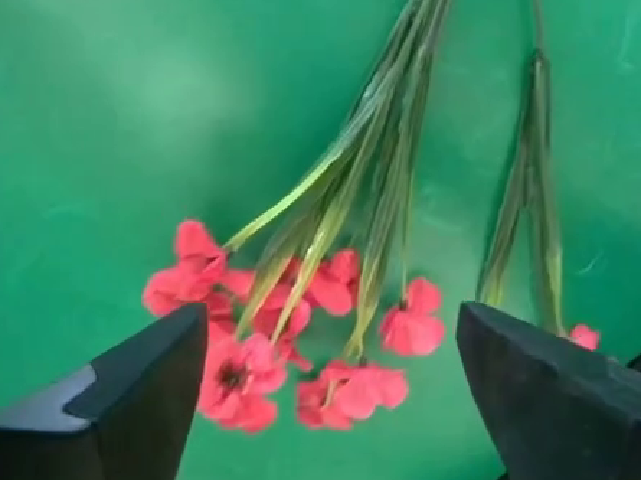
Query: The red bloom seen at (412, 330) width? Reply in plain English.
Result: From the image, the width of the red bloom seen at (412, 330) is estimated at 3.2 cm.
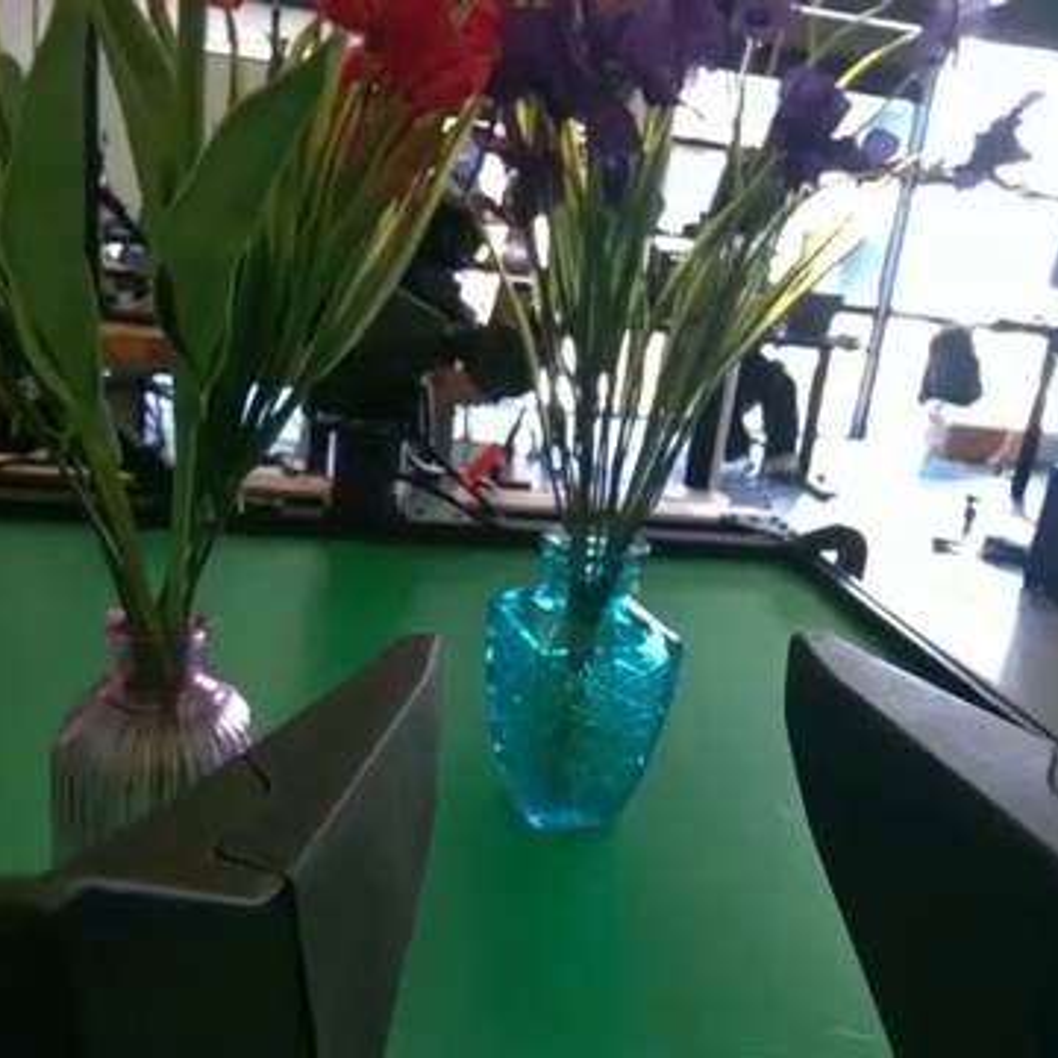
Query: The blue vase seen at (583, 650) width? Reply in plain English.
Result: From the image, the width of the blue vase seen at (583, 650) is estimated at 7.8 cm.
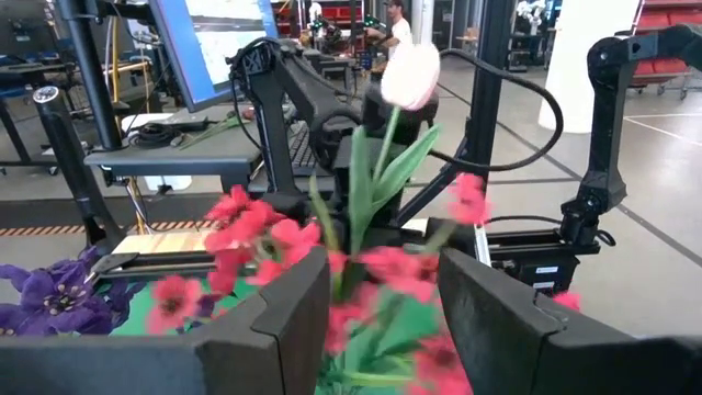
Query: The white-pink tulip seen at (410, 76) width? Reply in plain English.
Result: From the image, the width of the white-pink tulip seen at (410, 76) is estimated at 4.3 cm.
